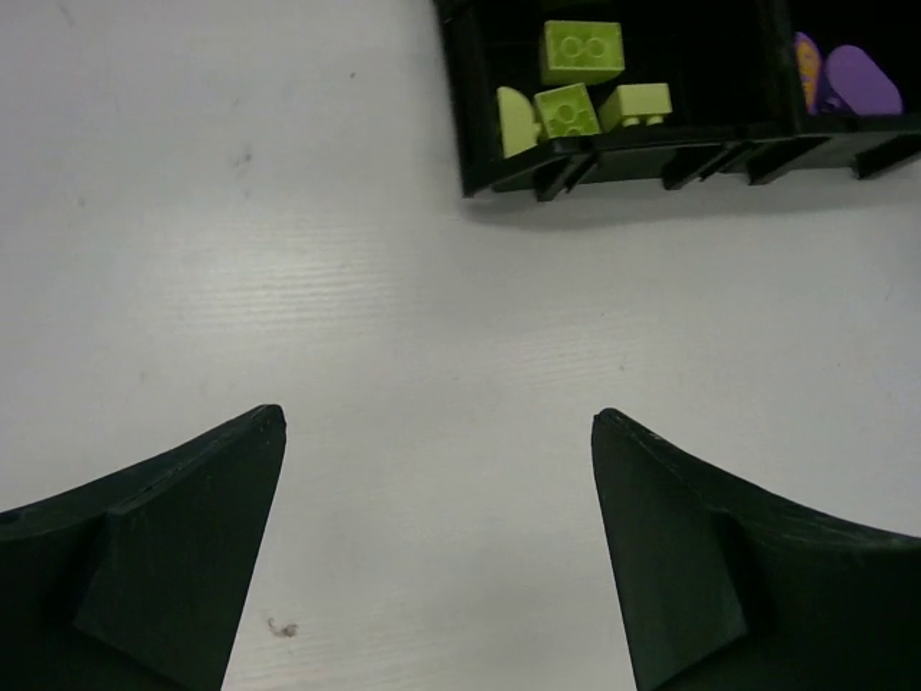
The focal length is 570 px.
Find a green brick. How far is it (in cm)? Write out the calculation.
Position in the image: (580, 51)
Endpoints: (541, 53), (622, 53)
Size in the image = 622 − 541 = 81 px
Physical size ≈ 5.3 cm
Distance = focal length × physical size / size in the image = 570 × 5.3 / 81 = 37.3 cm
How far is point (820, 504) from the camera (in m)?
0.37
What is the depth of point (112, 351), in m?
0.31
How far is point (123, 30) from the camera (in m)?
0.33
